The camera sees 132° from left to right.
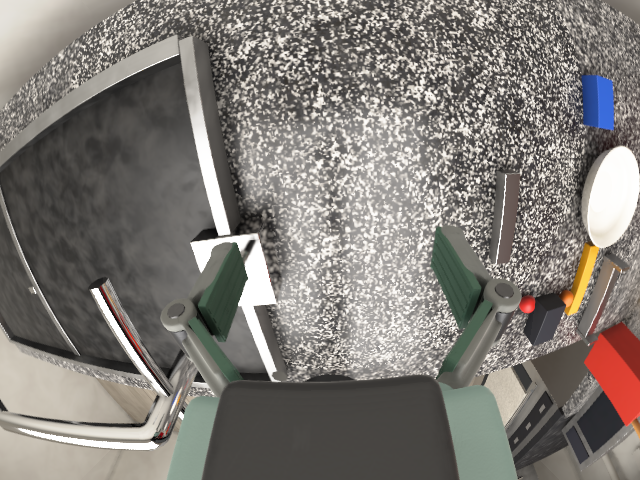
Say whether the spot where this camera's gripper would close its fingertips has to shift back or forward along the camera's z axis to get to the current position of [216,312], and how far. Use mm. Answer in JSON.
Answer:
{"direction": "back", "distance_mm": 32}

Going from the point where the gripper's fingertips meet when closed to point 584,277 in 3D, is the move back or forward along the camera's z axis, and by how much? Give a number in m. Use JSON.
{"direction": "forward", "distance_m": 0.264}

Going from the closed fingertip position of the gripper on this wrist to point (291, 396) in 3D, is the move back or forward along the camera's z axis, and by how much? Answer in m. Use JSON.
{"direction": "back", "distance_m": 0.104}

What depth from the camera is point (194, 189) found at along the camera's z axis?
0.358m

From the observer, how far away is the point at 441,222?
38.6 cm

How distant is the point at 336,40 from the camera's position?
28.7 cm

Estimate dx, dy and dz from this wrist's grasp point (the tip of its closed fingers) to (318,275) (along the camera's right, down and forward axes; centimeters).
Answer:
(-1.1, 4.9, 29.3)

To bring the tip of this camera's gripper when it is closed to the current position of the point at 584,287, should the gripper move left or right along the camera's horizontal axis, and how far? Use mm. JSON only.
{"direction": "right", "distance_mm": 579}

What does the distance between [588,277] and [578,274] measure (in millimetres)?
31

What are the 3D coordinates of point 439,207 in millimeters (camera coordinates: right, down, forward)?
(174, -47, 377)

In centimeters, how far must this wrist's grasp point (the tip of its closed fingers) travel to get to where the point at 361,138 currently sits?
25.1

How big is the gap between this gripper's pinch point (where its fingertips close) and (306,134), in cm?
25.1

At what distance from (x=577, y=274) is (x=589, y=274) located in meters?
0.032

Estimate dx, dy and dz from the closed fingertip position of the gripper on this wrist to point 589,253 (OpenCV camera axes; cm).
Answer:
(54.2, 2.1, 24.1)

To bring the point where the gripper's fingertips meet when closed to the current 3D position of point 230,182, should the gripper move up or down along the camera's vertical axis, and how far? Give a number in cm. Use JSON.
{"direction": "up", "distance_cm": 8.5}

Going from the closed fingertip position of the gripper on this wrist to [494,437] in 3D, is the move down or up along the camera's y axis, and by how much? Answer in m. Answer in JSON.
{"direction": "down", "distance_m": 0.032}

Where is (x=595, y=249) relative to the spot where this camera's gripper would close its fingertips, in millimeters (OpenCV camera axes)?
(561, 13, 236)

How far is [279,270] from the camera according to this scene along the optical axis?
422 mm

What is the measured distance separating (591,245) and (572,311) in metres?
0.170

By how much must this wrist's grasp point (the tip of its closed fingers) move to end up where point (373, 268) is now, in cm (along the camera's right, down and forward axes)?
(7.4, 3.7, 28.5)
